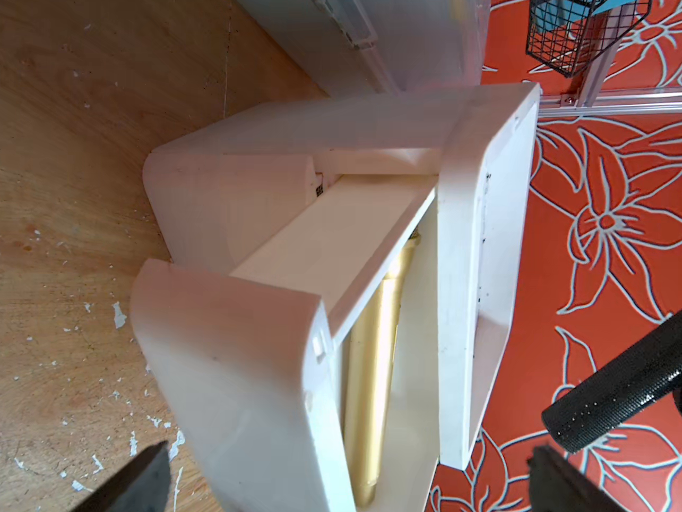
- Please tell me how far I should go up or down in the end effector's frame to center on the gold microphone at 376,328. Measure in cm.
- Down by 6.4 centimeters.
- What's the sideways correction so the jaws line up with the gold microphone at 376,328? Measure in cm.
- Right by 2.3 centimeters.
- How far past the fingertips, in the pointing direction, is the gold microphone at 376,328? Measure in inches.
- 5.5 inches.
